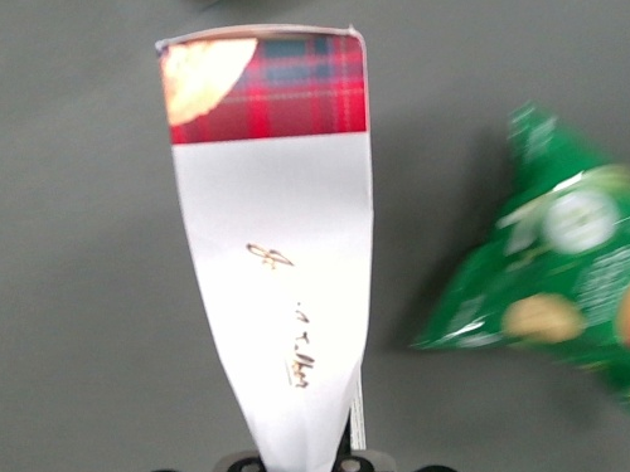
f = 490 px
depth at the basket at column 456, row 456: Basket not visible.
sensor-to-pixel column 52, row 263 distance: 13 inches.
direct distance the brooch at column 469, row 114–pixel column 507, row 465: Can't see any brooch.
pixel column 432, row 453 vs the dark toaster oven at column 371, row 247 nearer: Not found.
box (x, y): column 277, row 247
